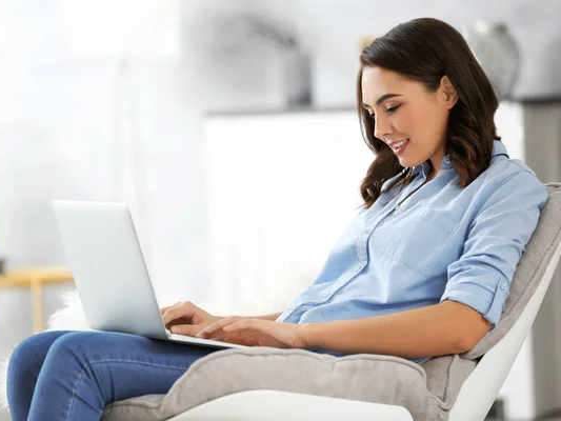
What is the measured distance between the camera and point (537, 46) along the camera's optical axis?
6.04 meters

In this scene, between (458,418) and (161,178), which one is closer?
(458,418)

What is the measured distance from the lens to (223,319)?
116 inches

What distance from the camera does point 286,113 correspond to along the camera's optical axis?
246 inches

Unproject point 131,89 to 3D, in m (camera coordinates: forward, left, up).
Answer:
(7.41, 0.64, 0.52)

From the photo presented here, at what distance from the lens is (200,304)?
3.93 meters

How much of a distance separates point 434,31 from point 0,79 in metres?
4.40

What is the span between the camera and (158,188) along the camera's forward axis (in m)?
7.43

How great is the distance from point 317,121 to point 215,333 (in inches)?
128

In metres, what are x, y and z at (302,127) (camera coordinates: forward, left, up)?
(6.21, -0.08, 0.30)

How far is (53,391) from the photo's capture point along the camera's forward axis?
2.58 metres

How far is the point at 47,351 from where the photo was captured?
2959mm

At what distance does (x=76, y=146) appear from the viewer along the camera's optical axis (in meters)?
7.35

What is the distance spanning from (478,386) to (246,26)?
14.9 ft

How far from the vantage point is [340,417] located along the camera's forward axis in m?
2.69

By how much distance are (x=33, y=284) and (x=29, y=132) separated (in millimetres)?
1069

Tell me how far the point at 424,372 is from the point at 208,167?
3.73m

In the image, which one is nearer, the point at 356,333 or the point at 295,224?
the point at 356,333

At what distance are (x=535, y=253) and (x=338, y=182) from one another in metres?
3.13

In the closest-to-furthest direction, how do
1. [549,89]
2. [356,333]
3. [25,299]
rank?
1. [356,333]
2. [549,89]
3. [25,299]

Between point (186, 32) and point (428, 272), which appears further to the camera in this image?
point (186, 32)

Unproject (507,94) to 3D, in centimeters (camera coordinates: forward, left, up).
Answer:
(565, -75, 38)

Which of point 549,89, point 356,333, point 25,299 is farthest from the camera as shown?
point 25,299
